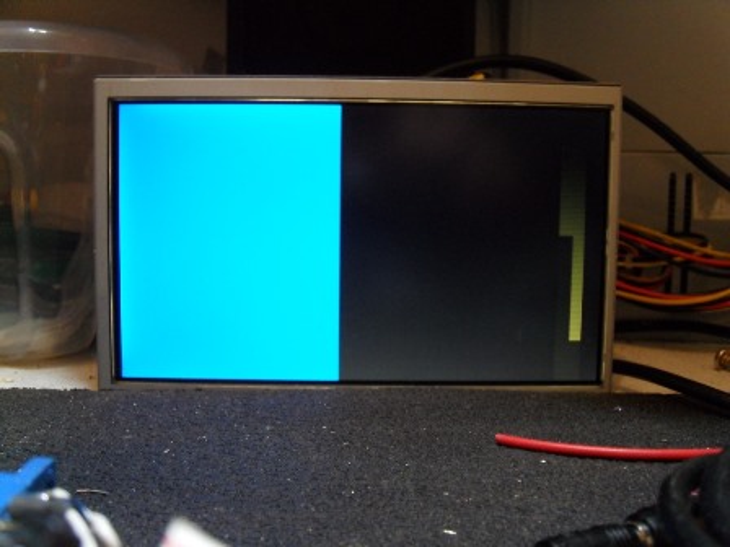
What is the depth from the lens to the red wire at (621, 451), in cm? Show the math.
Edge pixels: (496, 441), (712, 454)
True size parallel to the image plane ≈ 5.5 cm
Size in the image = √((712 - 496)² + (454 - 441)²) = 216 px
Focal length ≈ 820 px
Depth = focal length × true size / size in the image = 820 × 5.5 / 216 = 20.9 cm
